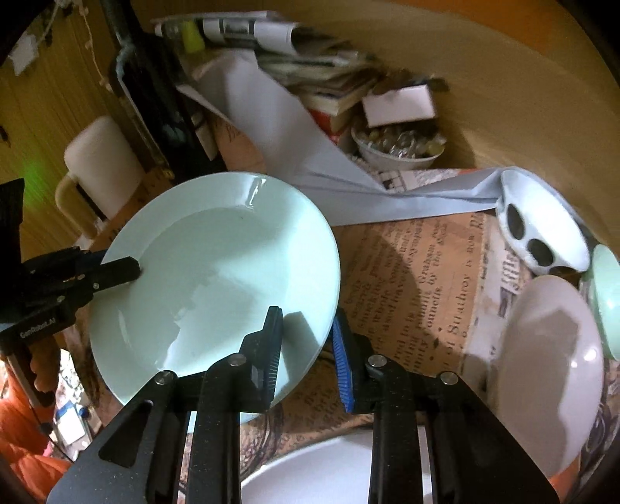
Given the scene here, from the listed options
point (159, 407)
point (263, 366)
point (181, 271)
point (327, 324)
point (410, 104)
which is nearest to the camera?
point (159, 407)

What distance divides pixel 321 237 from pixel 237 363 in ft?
0.262

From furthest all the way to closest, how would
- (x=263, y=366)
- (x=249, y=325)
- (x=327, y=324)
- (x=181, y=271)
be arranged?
(x=181, y=271), (x=249, y=325), (x=327, y=324), (x=263, y=366)

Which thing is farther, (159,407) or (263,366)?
(263,366)

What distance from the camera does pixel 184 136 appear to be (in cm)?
18.8

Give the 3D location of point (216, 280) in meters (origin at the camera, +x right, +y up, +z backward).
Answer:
(-0.056, -0.015, -0.144)

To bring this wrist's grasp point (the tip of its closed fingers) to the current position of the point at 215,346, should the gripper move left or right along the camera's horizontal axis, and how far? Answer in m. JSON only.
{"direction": "left", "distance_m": 0.050}

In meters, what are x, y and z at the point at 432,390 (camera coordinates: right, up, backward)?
(0.041, -0.043, -0.059)

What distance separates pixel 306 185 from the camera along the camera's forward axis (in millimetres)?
225

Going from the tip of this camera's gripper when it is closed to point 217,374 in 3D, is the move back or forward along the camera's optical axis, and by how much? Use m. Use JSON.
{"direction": "back", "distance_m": 0.065}

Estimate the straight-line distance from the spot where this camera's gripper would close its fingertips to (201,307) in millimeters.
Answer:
64

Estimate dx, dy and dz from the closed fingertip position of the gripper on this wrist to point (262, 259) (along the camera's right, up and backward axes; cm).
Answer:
(-2.7, 3.5, -1.6)

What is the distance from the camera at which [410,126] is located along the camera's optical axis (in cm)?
20.6

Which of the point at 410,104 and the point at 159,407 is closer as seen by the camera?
the point at 159,407

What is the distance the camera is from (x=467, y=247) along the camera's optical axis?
0.182 m

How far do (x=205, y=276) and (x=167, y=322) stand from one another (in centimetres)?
4.0

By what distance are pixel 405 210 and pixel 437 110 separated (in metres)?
0.146

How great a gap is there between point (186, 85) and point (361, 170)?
18.7cm

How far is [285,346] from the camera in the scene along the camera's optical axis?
0.107 m

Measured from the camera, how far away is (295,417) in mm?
128

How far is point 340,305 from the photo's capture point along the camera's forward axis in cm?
17.0

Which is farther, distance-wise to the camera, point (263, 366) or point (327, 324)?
point (327, 324)

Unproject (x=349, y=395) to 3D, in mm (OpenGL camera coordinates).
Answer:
(14, -43, -65)

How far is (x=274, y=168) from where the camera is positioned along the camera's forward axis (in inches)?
7.93

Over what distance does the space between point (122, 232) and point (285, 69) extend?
19.5cm

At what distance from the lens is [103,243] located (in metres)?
0.220

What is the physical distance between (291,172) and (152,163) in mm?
191
